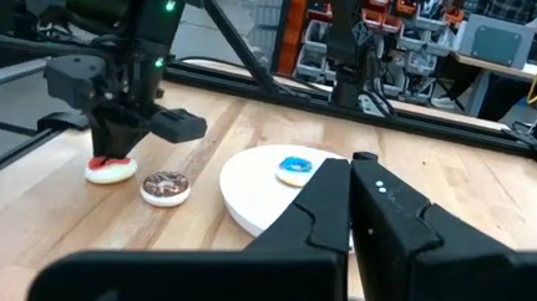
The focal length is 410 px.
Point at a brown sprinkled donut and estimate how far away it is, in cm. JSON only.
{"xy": [166, 184], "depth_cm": 40.5}
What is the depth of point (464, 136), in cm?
72.5
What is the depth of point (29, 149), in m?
0.439
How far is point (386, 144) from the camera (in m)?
0.655
